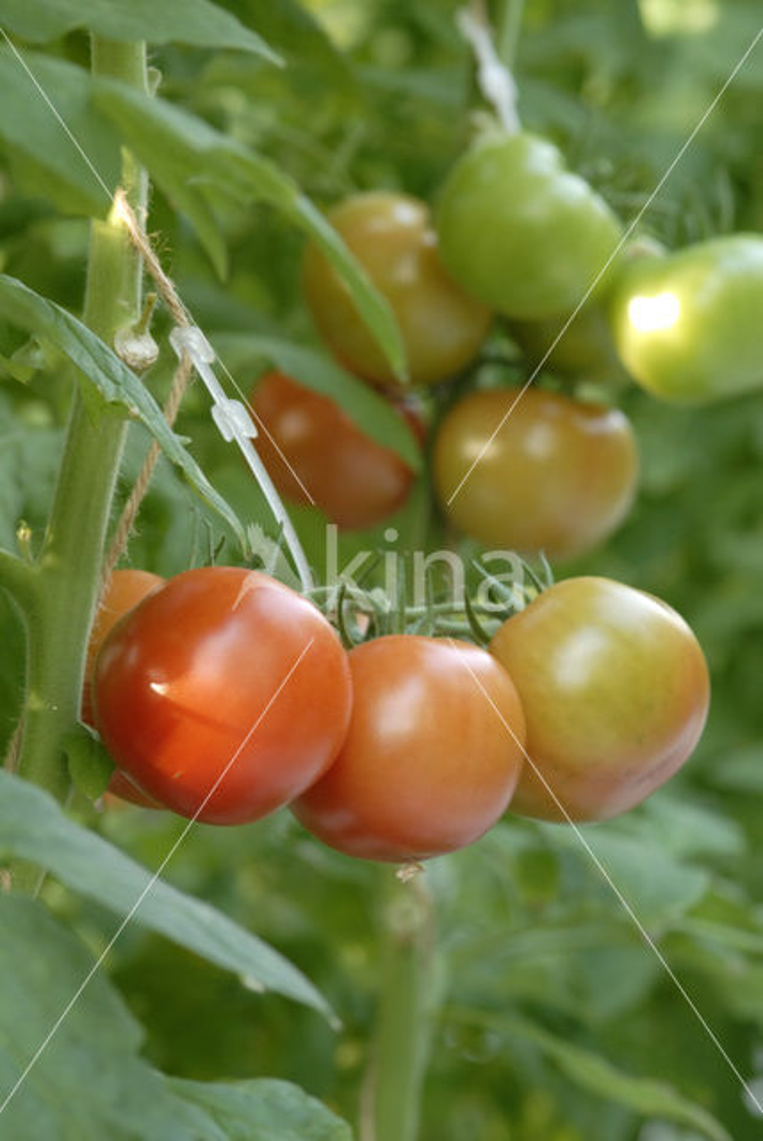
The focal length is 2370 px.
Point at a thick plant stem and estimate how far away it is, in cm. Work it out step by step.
Location: (79, 487)
Edges: (15, 879), (136, 45)
Size in pixels = √((136 - 15)² + (879 - 45)²) = 843 px
True size ≈ 23.2 cm
Depth = focal length · true size / size in pixels = 2370 · 23.2 / 843 = 65.2 cm
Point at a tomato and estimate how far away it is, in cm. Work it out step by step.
Location: (223, 694)
Edges: (97, 722), (348, 667)
Size in pixels = √((348 - 97)² + (722 - 667)²) = 257 px
True size ≈ 6.9 cm
Depth = focal length · true size / size in pixels = 2370 · 6.9 / 257 = 63.6 cm
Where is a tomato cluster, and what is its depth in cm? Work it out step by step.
Location: (394, 712)
Edges: (95, 712), (705, 712)
Size in pixels = 705 - 95 = 610 px
True size ≈ 17.1 cm
Depth = focal length · true size / size in pixels = 2370 · 17.1 / 610 = 66.4 cm
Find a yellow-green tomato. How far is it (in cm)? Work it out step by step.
Location: (601, 697)
Edges: (594, 819), (608, 580)
Size in pixels = √((608 - 594)² + (819 - 580)²) = 239 px
True size ≈ 7.0 cm
Depth = focal length · true size / size in pixels = 2370 · 7.0 / 239 = 69.4 cm
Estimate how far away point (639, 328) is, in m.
0.912
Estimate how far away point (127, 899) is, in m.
0.513
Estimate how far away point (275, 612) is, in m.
0.641
